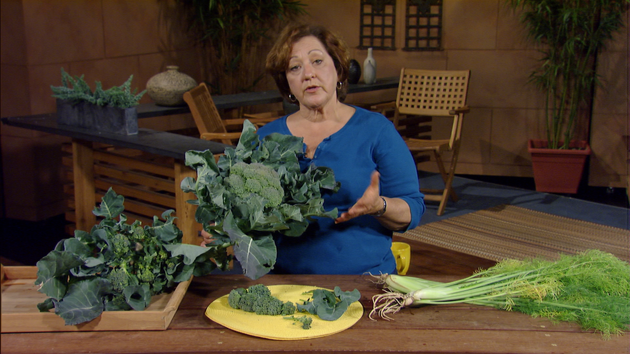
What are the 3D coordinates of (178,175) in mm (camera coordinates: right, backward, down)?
(-631, -2816, -8)

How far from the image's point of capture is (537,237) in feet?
12.9

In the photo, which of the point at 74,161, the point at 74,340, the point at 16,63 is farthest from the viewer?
the point at 16,63

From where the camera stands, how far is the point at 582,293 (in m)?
1.27

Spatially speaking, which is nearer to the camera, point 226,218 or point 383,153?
point 226,218

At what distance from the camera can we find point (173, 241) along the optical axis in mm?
1316

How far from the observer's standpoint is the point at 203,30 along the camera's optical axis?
5886 mm

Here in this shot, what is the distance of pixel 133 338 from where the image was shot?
1178mm

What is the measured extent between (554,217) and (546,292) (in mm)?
3387

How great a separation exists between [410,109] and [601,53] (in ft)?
5.59

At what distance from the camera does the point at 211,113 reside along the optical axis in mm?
3814

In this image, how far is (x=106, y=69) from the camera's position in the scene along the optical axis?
189 inches

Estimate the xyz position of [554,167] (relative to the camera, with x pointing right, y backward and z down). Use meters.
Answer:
(2.01, -5.11, -0.08)

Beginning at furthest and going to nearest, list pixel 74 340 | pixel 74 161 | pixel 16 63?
pixel 16 63
pixel 74 161
pixel 74 340

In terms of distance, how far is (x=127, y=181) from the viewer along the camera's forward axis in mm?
3353

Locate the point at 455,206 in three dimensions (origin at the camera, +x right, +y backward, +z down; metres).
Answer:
(1.09, -4.71, 0.23)

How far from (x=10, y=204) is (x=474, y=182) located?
3.83 m

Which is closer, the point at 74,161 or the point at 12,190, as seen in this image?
the point at 74,161

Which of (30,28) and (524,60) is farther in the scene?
(524,60)

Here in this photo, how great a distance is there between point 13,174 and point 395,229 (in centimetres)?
355

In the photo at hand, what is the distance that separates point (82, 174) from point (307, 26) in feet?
6.89

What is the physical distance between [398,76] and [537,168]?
155 centimetres

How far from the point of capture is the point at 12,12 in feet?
13.4
